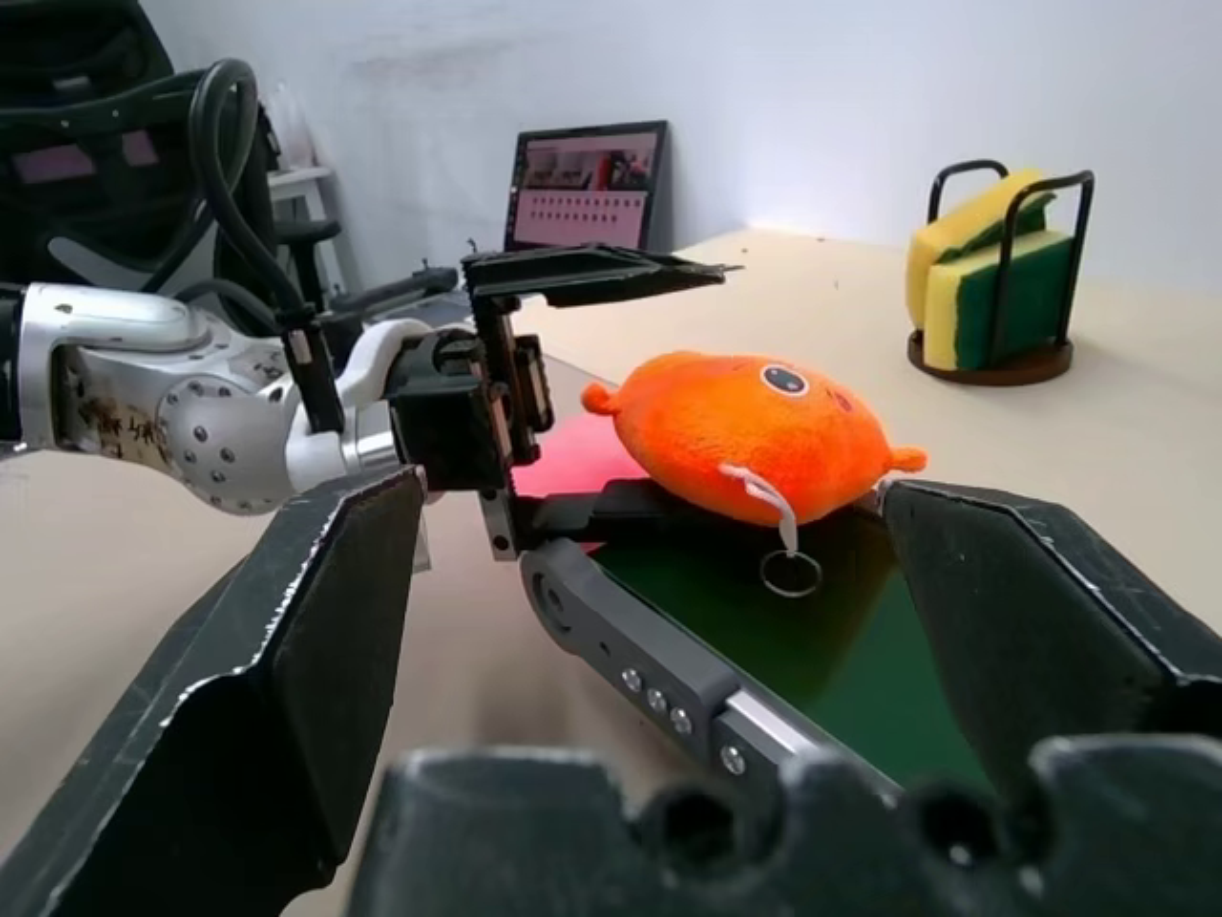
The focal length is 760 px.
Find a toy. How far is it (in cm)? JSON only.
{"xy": [757, 434], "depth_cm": 23.8}
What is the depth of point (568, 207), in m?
1.031
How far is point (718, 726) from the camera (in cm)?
20.5
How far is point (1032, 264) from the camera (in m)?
0.459
